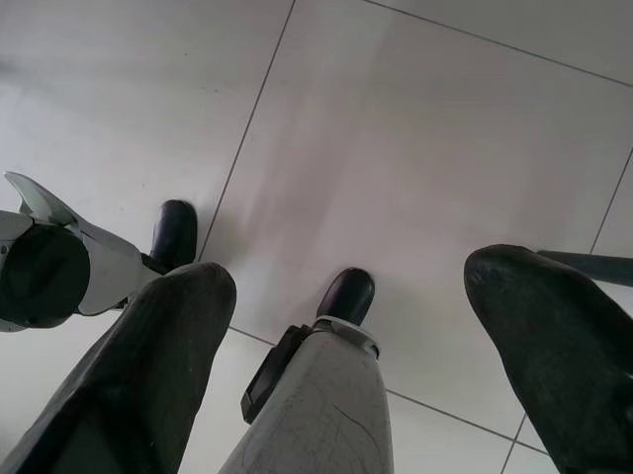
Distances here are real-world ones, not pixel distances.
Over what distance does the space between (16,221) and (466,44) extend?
2.021 feet

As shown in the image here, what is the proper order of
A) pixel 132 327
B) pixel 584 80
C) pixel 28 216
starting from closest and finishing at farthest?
pixel 132 327 → pixel 28 216 → pixel 584 80

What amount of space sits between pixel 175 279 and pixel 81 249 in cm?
30.5

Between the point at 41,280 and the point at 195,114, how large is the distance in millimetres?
423

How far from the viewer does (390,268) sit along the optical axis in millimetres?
619

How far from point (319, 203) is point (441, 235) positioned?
193mm

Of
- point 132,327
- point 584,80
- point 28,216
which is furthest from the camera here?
point 584,80

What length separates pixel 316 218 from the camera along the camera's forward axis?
62.8 cm

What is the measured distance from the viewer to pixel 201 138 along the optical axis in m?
0.65

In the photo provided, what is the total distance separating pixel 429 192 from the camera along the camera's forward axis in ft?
2.01

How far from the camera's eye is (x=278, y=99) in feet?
2.07

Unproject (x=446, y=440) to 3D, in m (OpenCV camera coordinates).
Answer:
(0.202, 0.328, 0.614)

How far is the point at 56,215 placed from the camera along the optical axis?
1.119ft

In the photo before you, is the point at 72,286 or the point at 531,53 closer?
the point at 72,286

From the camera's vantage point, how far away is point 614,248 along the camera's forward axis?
59.1cm

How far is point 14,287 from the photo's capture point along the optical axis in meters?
0.27

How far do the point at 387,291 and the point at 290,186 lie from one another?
224 mm

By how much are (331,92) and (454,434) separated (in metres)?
0.56

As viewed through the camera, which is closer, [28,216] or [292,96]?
[28,216]

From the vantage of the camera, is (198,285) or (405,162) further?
(405,162)

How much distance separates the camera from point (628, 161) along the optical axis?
0.60 metres

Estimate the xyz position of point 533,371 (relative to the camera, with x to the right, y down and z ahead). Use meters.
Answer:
(0.042, 0.028, 0.077)

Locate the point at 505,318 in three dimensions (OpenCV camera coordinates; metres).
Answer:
(0.041, 0.019, 0.086)
